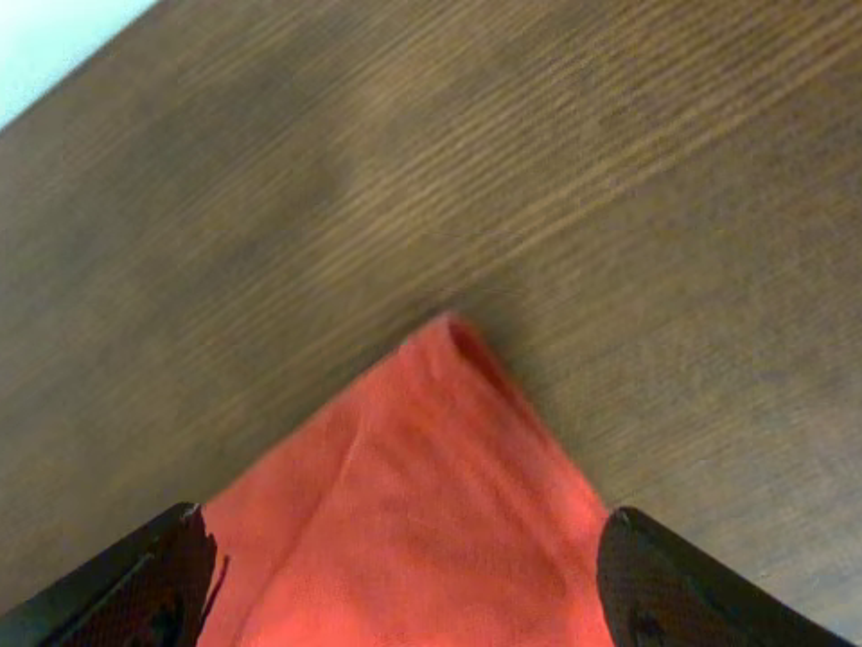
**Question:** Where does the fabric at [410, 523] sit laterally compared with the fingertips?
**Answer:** Right by 0.2cm

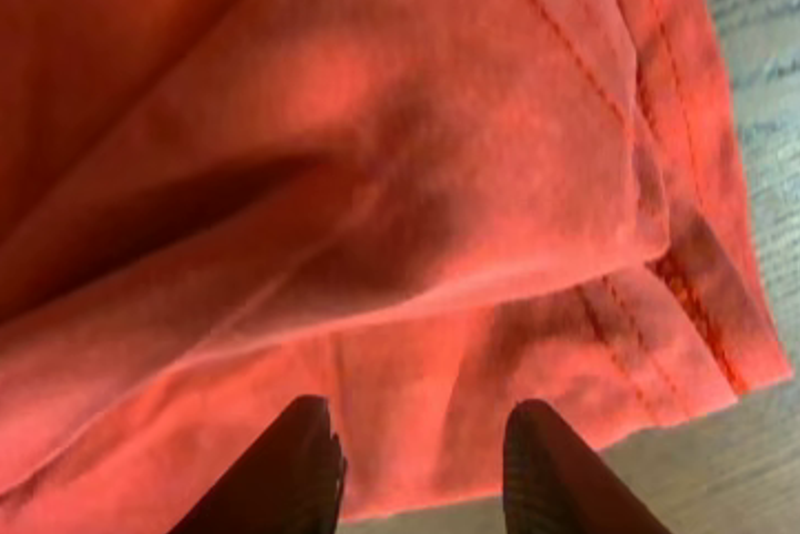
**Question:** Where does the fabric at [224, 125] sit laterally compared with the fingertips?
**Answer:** Left by 3.3cm

